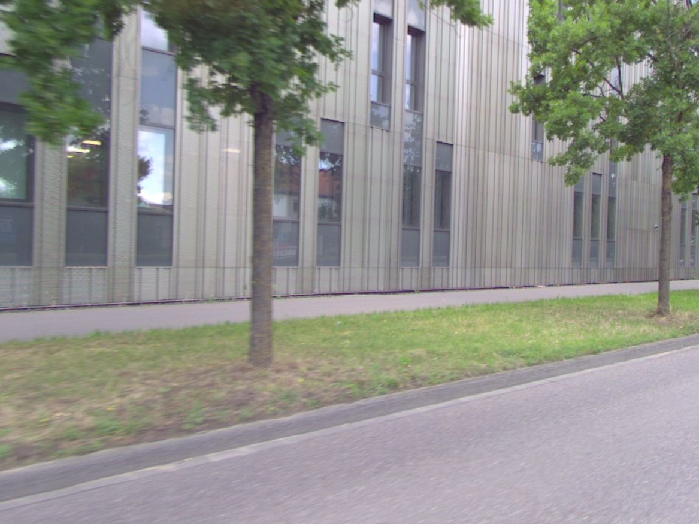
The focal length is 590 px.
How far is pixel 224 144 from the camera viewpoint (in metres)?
13.4

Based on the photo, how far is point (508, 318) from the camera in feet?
37.2

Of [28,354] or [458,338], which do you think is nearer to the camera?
[28,354]

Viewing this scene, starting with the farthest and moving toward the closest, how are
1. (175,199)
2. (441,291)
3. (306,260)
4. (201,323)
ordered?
(441,291)
(306,260)
(175,199)
(201,323)

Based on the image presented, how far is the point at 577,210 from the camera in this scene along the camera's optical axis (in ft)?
75.4

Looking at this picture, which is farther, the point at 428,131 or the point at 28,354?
the point at 428,131

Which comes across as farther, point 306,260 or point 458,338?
point 306,260

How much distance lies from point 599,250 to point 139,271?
59.9 feet

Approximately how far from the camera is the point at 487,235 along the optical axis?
1926cm

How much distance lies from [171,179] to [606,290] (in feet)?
48.5

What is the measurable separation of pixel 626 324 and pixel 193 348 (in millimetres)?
7961

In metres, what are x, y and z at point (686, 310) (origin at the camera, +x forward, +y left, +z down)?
(13.46, -7.82, 1.08)

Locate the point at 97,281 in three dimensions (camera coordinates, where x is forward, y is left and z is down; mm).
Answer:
(11950, 4926, 373)

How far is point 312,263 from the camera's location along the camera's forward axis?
49.3 feet

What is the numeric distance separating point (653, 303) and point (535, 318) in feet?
17.2

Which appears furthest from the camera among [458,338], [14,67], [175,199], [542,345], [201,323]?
[175,199]

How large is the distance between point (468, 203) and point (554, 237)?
5.04 meters

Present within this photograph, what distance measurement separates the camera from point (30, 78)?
434cm

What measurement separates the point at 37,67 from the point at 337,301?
997 centimetres

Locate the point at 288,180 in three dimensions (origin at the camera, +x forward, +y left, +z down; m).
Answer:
(15.09, 1.53, -1.99)

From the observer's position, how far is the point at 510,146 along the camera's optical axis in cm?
1968

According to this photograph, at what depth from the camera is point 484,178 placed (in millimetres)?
18998

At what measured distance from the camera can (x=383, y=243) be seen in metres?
16.5
